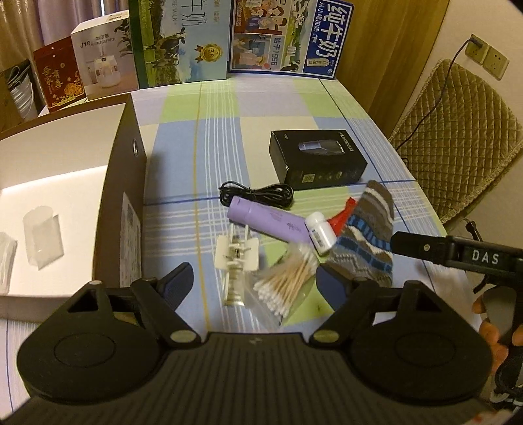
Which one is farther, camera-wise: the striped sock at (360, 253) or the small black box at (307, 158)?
Between the striped sock at (360, 253) and the small black box at (307, 158), the more distant from the lens is the small black box.
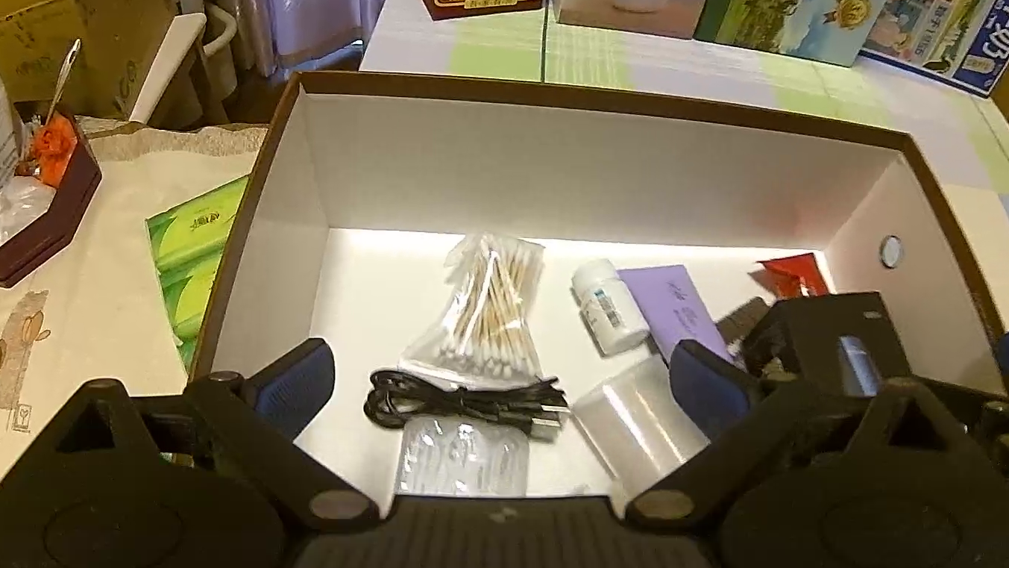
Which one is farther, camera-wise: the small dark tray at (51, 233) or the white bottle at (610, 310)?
Between the small dark tray at (51, 233) and the white bottle at (610, 310), the more distant from the lens is the small dark tray.
